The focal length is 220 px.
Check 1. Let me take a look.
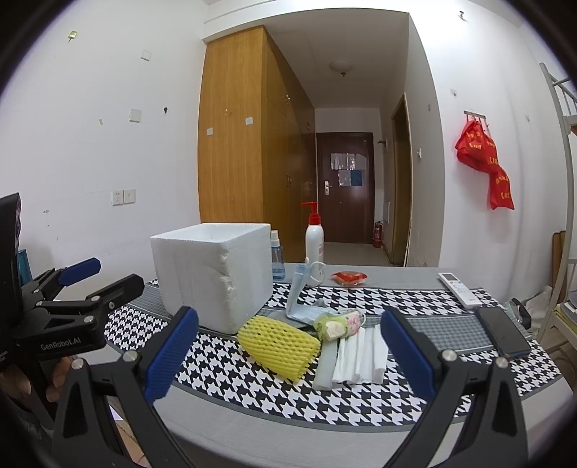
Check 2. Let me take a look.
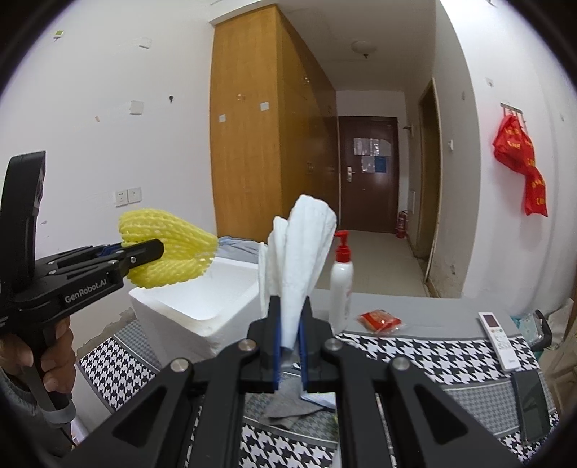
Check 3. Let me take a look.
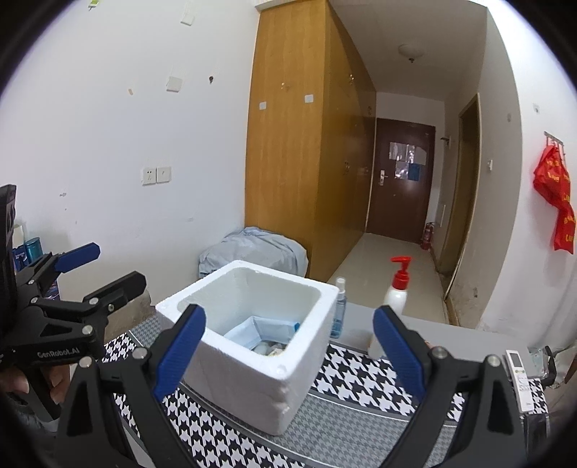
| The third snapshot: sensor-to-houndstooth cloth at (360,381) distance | 310 millimeters |
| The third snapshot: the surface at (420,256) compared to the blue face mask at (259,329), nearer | the blue face mask at (259,329) |
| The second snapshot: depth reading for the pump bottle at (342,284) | 375 millimeters |
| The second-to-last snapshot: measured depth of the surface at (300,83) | 1592 millimeters |
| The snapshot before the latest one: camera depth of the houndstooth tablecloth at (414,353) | 322 millimeters |
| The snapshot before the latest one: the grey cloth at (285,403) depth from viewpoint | 244 millimeters |
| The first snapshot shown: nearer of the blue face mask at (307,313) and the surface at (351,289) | the blue face mask at (307,313) |
